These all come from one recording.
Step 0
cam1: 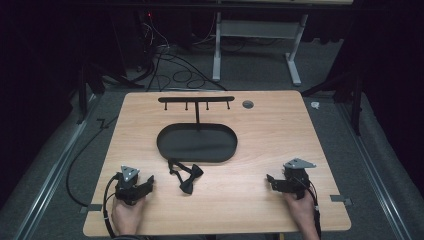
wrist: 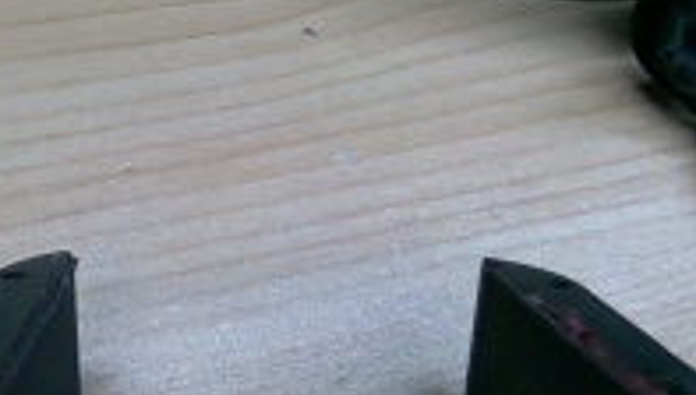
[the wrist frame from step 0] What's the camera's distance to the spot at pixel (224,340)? ~4.3 in
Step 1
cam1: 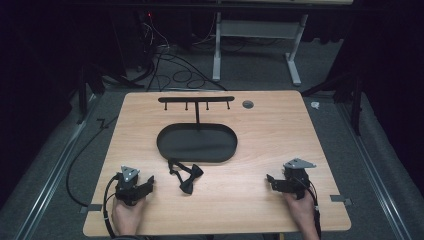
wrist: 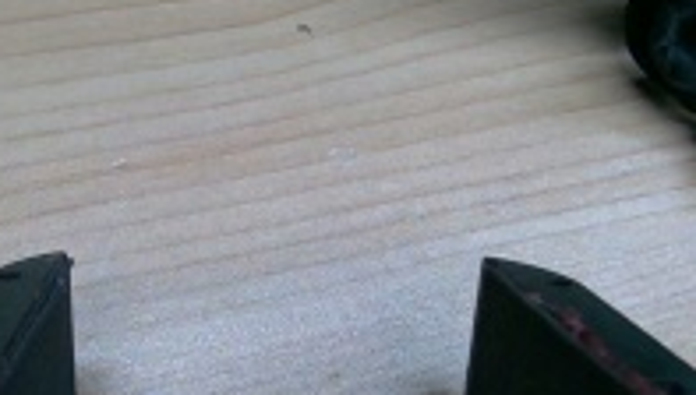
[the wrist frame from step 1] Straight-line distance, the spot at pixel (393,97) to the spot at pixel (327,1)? ~1.1 in
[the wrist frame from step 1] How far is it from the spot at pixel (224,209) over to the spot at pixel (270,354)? ~1.0 in
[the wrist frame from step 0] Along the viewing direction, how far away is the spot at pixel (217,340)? ~4.3 in
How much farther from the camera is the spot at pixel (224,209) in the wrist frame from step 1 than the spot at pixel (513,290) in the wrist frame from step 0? 1.4 in
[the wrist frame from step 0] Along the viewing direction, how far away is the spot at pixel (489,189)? ~5.3 in
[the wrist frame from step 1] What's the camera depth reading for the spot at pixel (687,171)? ~5.7 in
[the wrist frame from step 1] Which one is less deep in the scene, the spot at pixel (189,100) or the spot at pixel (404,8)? the spot at pixel (189,100)
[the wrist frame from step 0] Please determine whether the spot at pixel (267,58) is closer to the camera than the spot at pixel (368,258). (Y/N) N
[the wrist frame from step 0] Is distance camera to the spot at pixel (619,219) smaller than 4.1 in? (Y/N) N
